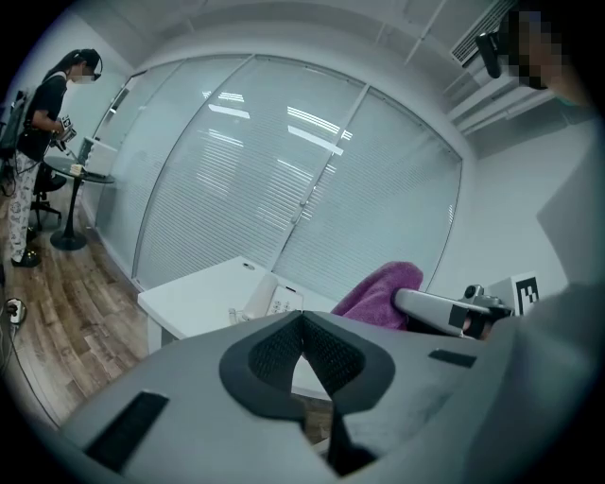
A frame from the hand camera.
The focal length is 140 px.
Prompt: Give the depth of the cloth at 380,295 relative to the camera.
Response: Approximately 136 mm.

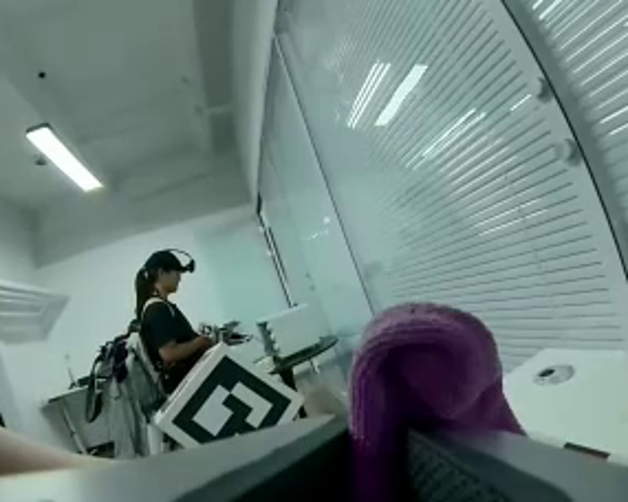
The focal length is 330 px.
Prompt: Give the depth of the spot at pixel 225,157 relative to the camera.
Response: Approximately 4736 mm.

